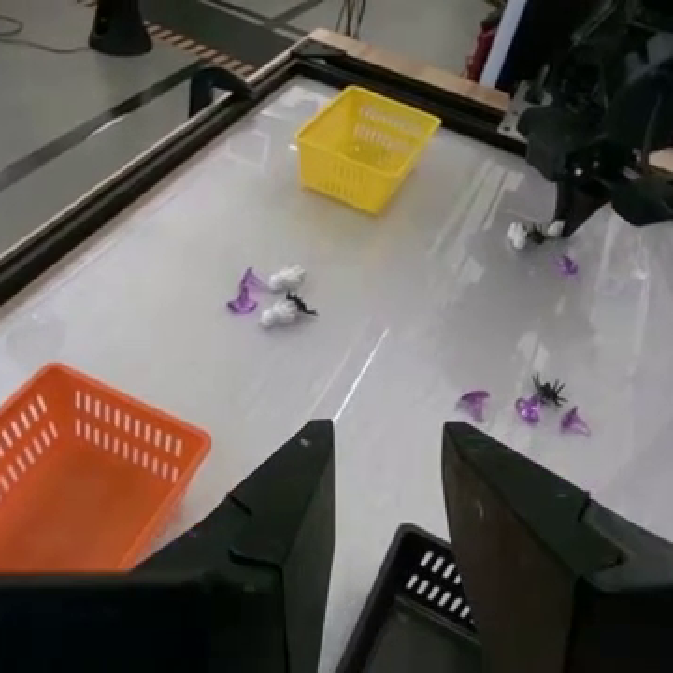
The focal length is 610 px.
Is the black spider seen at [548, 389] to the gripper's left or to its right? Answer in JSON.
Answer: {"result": "right"}
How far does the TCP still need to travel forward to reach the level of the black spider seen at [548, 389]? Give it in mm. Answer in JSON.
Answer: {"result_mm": 359}
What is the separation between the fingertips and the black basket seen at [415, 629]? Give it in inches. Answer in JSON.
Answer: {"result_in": 11.2}
